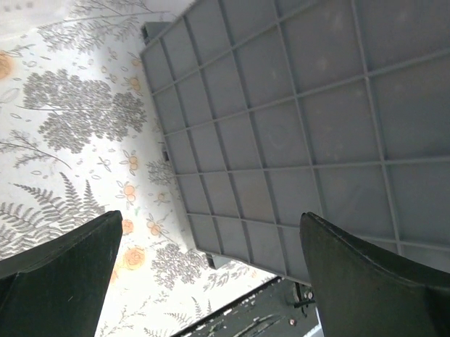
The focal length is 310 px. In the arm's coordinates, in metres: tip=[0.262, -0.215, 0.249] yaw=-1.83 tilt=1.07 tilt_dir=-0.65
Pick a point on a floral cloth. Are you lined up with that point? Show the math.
Floral cloth: at (36, 143)
Where the gripper would land, going straight down: (90, 206)
Gap right in the image: about -0.055 m
Gap up in the image: about 0.065 m
Image right, in the arm's axes = (cos(yaw), sin(yaw)) = (cos(-1.83), sin(-1.83)) = (-0.256, -0.967)
Image up, in the arm's axes = (-sin(yaw), cos(yaw)) = (0.967, -0.256)
Move = gap right * image right + gap up * image up = -0.055 * (-0.256, -0.967) + 0.065 * (0.967, -0.256) = (0.077, 0.037) m
New position = tip + move = (0.262, -0.215) + (0.077, 0.037) = (0.339, -0.178) m
Distance to move = sqrt(0.077^2 + 0.037^2) = 0.085 m
Lined up (within 0.02 m)? 0.085 >= 0.02, so no
